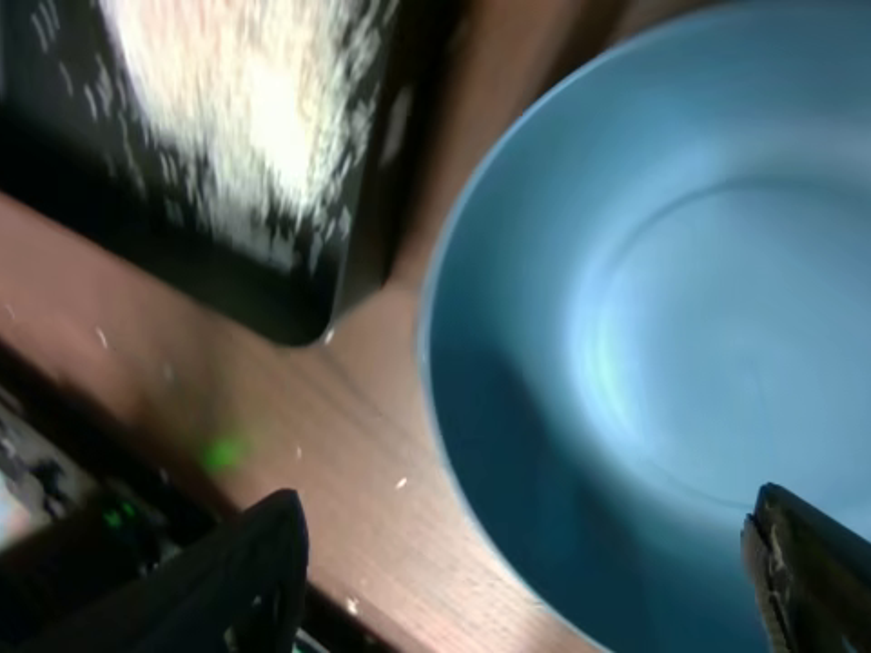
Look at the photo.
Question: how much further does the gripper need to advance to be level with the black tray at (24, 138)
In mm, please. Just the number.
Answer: 245

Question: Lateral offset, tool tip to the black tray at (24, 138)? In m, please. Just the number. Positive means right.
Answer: -0.261

